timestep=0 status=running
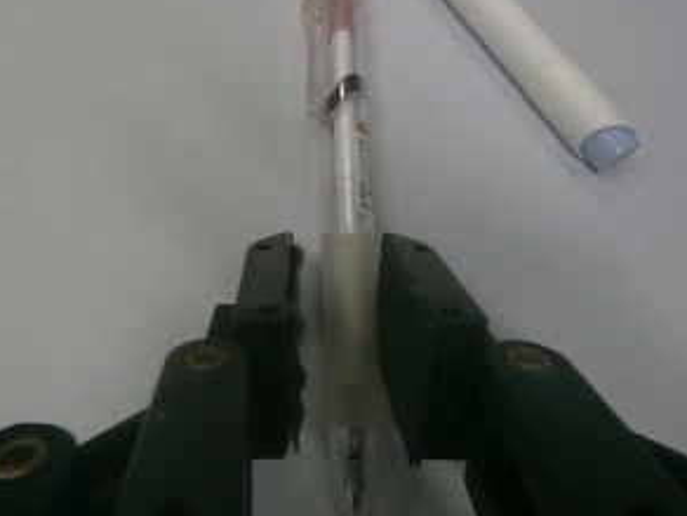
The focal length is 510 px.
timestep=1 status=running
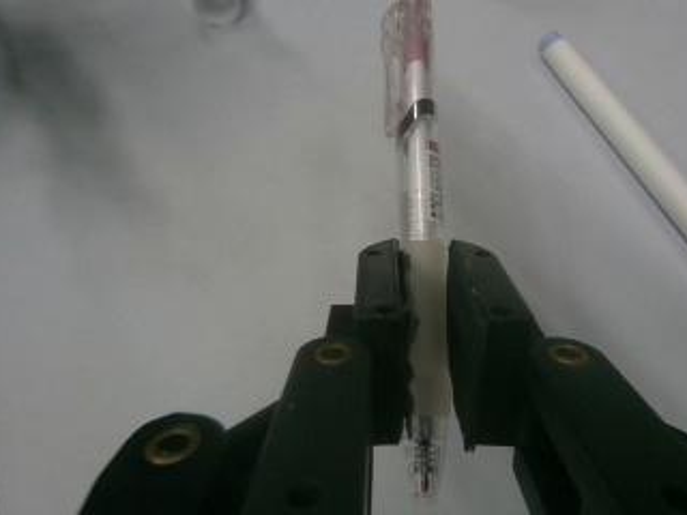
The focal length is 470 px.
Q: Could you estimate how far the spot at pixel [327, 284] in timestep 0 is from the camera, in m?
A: 0.093 metres
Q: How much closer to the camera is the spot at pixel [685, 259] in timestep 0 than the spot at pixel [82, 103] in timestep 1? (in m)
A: 0.137 metres
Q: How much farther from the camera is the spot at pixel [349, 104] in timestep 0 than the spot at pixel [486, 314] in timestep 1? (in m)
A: 0.051 metres
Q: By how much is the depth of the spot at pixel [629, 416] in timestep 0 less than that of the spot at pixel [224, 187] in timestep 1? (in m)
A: 0.105 metres
